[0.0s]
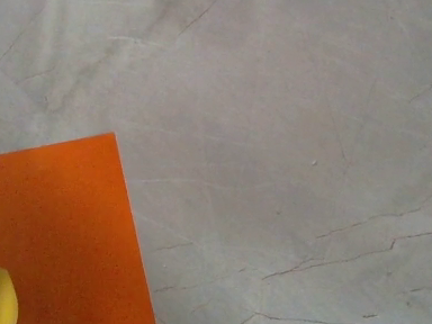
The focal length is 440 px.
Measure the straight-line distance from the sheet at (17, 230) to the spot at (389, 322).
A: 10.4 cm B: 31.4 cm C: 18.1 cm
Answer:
C
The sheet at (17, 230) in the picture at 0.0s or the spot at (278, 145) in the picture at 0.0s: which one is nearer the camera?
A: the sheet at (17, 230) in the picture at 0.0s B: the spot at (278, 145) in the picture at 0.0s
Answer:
B
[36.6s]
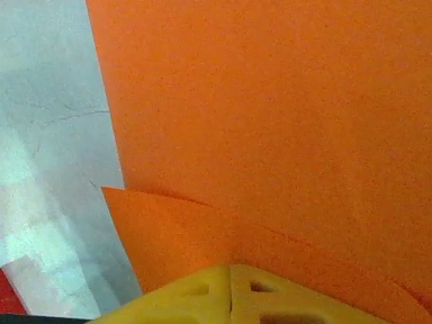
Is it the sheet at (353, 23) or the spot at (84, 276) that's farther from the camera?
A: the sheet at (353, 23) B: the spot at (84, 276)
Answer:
B
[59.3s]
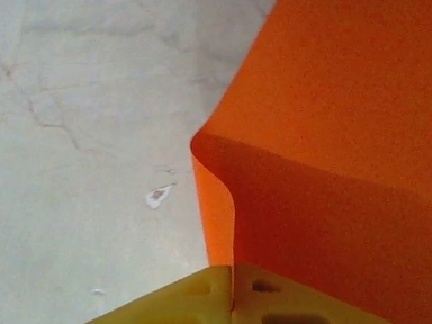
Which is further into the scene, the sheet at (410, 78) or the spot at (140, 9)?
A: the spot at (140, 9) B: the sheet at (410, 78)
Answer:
A
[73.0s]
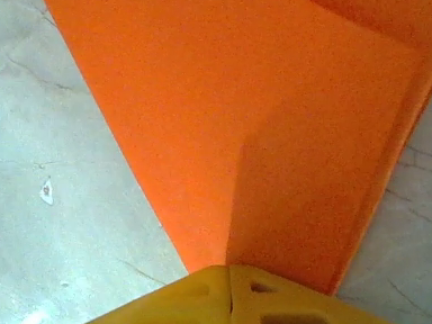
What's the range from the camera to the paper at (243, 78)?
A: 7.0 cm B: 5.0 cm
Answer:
A
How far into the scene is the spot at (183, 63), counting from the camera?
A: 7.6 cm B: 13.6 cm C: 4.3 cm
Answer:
A
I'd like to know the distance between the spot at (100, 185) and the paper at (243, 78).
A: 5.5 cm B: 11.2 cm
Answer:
A
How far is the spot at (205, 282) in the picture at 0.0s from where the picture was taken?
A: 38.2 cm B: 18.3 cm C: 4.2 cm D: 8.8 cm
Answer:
B
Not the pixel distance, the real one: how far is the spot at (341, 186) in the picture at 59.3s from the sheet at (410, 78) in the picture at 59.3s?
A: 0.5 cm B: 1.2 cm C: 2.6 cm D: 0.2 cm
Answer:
C
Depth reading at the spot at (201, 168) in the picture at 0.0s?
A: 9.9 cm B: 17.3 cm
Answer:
B
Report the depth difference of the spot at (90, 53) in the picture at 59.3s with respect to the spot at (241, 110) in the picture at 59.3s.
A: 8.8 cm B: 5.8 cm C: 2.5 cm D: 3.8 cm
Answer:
D
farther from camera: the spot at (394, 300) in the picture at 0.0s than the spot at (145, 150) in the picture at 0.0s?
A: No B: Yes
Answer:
A
